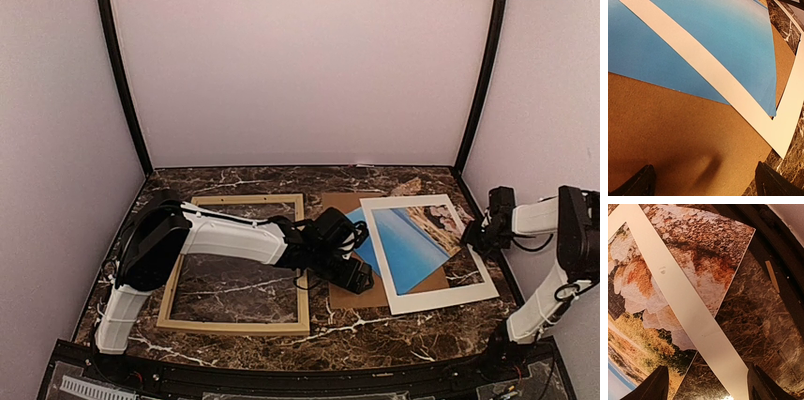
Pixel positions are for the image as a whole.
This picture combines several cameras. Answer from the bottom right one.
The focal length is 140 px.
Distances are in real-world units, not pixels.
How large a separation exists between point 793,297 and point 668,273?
103 mm

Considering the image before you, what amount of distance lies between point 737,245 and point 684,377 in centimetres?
11.6

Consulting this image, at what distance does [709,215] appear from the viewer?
0.11 m

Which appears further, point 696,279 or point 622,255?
point 622,255

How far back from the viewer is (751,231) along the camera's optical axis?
101 mm

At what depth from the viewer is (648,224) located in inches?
4.89

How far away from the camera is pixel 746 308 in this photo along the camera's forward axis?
0.10 metres

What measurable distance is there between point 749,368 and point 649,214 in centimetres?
17.8

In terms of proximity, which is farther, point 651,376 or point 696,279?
point 696,279

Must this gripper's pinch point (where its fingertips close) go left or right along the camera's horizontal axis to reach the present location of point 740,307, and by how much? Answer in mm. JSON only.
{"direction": "right", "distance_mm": 23}

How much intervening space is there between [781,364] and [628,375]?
0.486 ft

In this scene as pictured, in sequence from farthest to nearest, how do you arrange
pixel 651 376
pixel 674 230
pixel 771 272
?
1. pixel 674 230
2. pixel 771 272
3. pixel 651 376

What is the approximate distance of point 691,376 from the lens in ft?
0.34

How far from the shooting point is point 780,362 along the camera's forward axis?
0.09 meters

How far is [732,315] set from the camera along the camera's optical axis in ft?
0.33

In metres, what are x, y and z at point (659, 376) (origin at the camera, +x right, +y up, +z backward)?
(-0.030, -0.048, -0.079)

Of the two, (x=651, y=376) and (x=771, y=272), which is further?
(x=771, y=272)

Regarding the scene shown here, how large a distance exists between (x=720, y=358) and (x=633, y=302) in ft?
0.30

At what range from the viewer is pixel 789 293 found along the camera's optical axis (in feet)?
0.30

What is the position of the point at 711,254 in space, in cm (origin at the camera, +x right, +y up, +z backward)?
(0.4, 3.8, -10.6)

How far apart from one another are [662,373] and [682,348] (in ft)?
0.09

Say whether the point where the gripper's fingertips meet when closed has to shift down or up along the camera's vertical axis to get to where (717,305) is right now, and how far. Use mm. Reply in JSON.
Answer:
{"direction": "up", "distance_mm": 50}

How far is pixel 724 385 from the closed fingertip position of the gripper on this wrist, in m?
0.02

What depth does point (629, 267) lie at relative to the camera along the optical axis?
0.411 ft

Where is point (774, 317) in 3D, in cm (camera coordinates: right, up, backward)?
(5.0, -1.1, -9.3)

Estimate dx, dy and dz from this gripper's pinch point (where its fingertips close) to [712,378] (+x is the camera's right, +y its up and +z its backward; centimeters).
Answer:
(0.3, -1.0, -0.8)

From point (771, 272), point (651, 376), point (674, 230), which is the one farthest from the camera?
point (674, 230)
